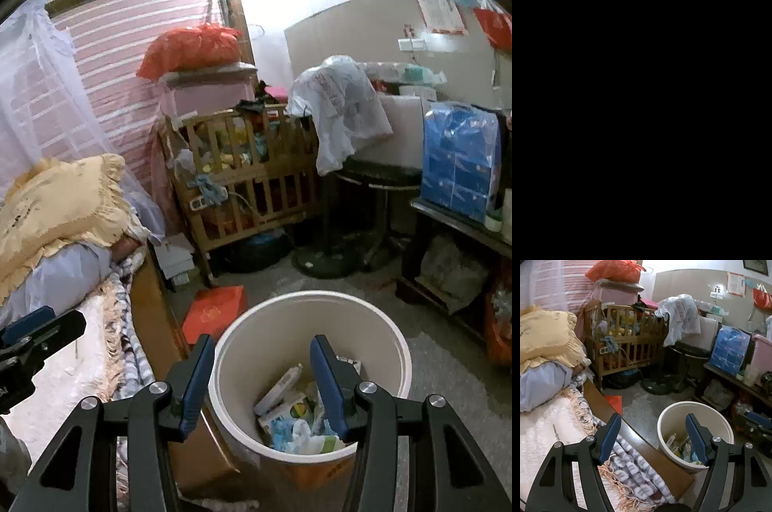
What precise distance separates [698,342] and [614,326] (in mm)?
823

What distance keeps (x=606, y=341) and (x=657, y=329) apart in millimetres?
603

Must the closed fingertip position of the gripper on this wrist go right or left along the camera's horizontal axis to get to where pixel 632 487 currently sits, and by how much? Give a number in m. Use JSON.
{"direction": "left", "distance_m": 0.038}

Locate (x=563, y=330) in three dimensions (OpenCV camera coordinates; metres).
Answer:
(-0.341, -0.227, 0.365)

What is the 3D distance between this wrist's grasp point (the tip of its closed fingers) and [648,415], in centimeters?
88.3

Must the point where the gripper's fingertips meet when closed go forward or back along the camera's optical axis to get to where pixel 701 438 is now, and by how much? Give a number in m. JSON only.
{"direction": "back", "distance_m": 0.051}

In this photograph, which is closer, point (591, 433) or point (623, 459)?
point (623, 459)

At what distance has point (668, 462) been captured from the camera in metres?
0.235

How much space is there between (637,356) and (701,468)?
114.5 centimetres

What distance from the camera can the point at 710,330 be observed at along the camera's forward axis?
0.953 meters

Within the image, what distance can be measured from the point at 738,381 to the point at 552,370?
1.112 metres

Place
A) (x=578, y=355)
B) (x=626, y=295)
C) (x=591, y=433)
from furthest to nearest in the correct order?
(x=626, y=295) → (x=578, y=355) → (x=591, y=433)

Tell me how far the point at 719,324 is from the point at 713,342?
230 millimetres

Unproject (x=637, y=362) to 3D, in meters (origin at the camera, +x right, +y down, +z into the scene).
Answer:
(-0.092, -0.249, 1.249)

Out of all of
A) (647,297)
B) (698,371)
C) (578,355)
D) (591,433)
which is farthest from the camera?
(647,297)

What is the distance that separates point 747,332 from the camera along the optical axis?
62.1 cm

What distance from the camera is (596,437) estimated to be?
8.3 centimetres

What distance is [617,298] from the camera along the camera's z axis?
97.1 cm

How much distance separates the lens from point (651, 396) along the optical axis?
121.5 cm

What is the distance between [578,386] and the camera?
16.47 inches

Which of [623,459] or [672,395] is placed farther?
[672,395]

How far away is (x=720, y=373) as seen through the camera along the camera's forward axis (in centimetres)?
81.0

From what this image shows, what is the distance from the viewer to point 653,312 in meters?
1.028

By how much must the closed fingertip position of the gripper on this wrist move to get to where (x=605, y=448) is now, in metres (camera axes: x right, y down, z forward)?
(-0.038, 0.011, -0.052)

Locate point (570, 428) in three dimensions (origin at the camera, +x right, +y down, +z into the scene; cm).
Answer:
(-21.6, 11.8, 27.5)

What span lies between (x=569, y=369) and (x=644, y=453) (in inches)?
14.56

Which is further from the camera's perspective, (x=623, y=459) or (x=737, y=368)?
(x=737, y=368)
